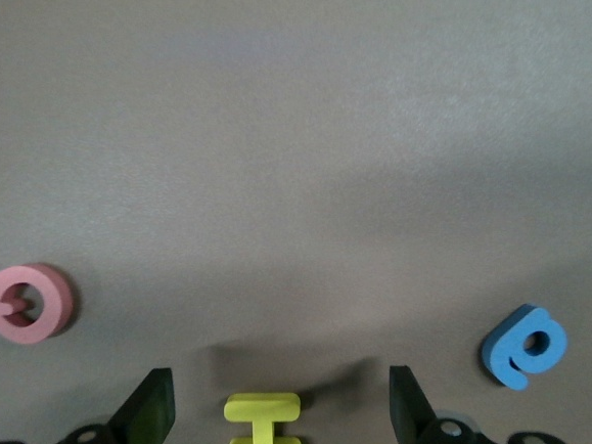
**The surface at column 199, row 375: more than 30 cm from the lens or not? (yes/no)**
no

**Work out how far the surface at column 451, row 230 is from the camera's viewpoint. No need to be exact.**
16 cm

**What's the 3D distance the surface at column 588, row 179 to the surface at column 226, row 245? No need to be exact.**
15 cm

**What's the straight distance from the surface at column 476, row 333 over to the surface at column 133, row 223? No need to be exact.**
15 cm

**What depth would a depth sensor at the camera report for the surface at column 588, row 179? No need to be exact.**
16 cm

